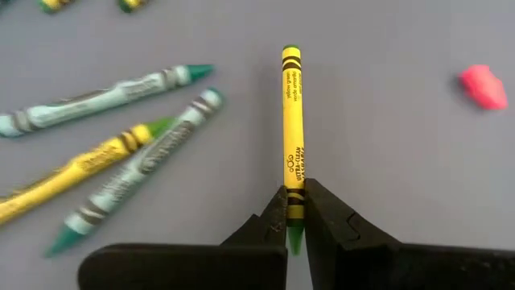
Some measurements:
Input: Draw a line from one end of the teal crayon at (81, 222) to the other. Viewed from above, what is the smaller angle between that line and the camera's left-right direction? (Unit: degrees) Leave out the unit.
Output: 49
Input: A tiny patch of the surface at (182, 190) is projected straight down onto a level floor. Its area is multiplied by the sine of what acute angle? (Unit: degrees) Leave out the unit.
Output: 90
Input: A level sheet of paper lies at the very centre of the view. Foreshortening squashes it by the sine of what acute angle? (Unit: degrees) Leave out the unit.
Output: 72
